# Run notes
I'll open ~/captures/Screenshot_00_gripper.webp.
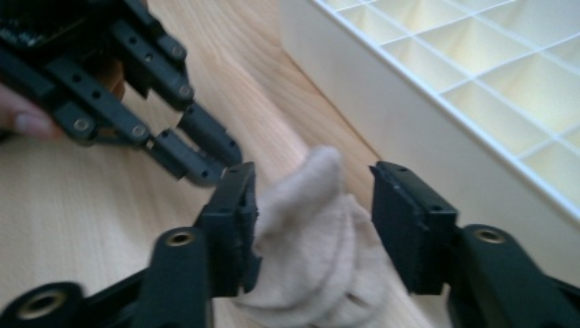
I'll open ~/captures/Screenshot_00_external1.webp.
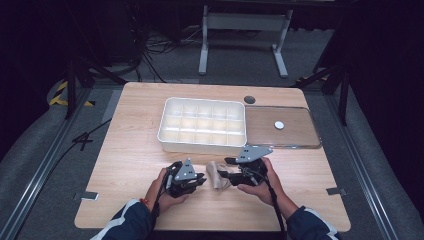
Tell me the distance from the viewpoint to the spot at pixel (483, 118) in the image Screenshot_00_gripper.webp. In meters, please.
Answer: 0.192
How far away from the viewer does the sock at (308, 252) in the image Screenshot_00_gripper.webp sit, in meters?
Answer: 0.114
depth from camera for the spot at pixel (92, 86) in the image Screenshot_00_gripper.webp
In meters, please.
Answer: 0.134
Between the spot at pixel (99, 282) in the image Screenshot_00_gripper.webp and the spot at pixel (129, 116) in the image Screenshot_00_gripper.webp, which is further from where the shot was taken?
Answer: spot at pixel (99, 282) in the image Screenshot_00_gripper.webp
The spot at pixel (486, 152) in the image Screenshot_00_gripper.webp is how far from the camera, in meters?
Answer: 0.124
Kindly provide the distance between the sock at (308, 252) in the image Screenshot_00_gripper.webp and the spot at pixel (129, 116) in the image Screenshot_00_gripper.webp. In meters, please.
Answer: 0.103
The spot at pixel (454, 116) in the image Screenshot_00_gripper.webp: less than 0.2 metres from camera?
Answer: yep
